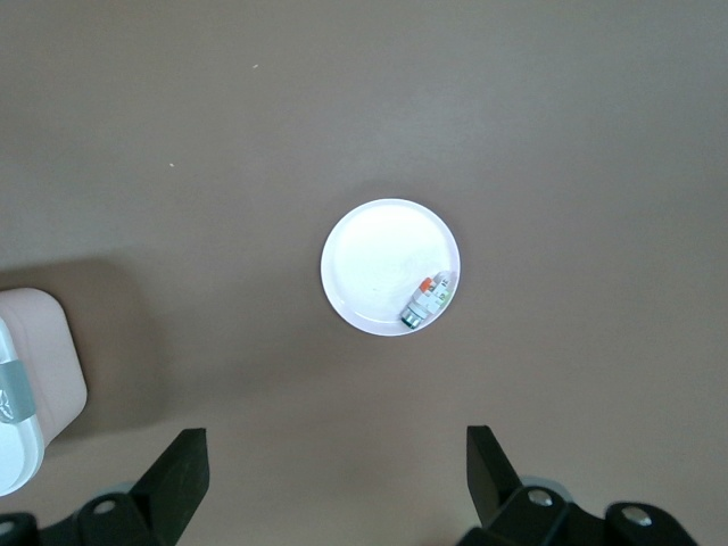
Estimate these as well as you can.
How far does the camera sit from the spot at (x=160, y=85) in metres?

0.555 metres

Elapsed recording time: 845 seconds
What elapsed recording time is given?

The elapsed recording time is 845 seconds.

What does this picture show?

A round white plate with a small, mostly white bottle-like item on it sits on a plain grey-brown surface, with a pale container at the left edge and black gripper fingers at the bottom.

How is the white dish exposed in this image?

Very bright, nearly washed out.

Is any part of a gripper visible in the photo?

Yes, part of a gripper is visible.

